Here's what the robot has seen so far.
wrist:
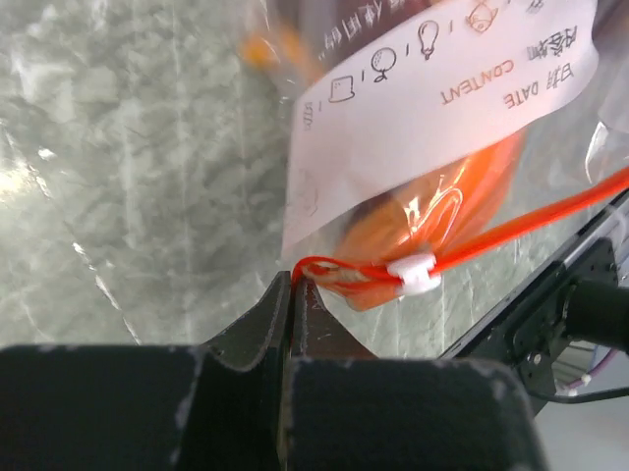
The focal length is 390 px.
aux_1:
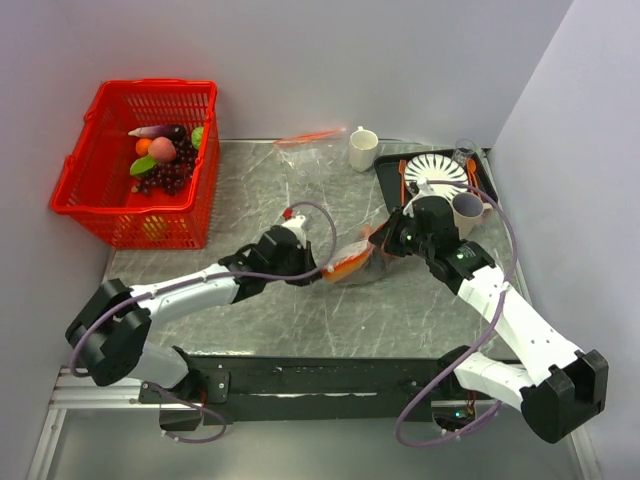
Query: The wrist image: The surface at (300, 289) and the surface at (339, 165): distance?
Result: 2.2 inches.
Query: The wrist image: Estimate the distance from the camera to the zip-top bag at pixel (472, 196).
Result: 5.5 inches.
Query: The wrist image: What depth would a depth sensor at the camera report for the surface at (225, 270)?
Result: 9.1 inches.
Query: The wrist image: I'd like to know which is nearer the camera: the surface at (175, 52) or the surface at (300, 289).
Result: The surface at (300, 289).
